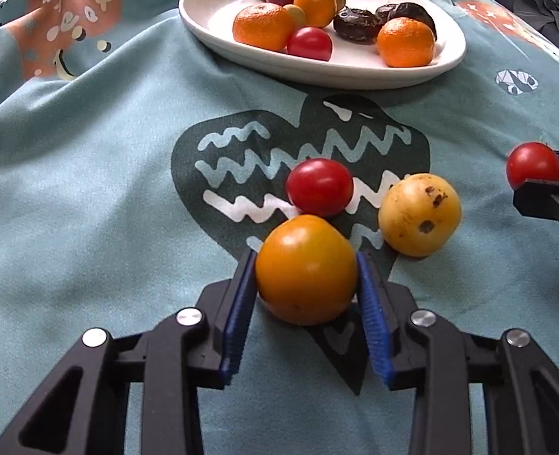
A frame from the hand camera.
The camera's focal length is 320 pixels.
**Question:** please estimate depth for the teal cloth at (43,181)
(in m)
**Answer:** About 0.147 meters

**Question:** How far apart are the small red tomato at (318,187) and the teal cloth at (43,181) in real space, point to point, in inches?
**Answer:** About 6.0 inches

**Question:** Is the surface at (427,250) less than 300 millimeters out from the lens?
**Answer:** Yes

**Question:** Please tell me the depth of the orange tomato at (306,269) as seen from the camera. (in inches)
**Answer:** About 4.2 inches

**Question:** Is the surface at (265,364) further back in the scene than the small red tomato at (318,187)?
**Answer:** No

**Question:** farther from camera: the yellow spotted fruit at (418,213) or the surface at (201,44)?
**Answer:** The surface at (201,44)

